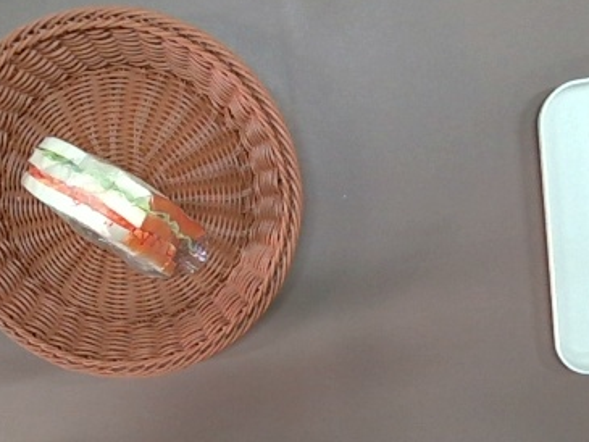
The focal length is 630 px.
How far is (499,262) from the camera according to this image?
1.887 ft

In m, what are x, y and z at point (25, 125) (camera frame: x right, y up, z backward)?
(-0.228, 0.080, -0.530)

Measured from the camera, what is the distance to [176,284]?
0.550m

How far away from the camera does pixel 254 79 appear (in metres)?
0.493

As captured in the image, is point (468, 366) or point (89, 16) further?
point (468, 366)

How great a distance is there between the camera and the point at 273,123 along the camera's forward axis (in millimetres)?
501

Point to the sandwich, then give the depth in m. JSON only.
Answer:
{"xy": [108, 202], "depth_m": 0.441}

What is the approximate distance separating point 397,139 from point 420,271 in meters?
0.119

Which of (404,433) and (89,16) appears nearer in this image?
(89,16)

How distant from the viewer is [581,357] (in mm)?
586

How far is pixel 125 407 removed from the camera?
0.569 m

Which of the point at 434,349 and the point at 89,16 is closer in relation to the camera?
the point at 89,16

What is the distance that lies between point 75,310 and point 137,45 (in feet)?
0.763

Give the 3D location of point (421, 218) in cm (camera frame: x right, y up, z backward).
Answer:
(11.3, 0.1, -56.8)

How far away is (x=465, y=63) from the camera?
55.8 centimetres

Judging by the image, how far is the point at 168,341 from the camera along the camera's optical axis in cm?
53.0

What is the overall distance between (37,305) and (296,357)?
23.6cm

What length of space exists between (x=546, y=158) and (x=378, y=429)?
0.944 ft
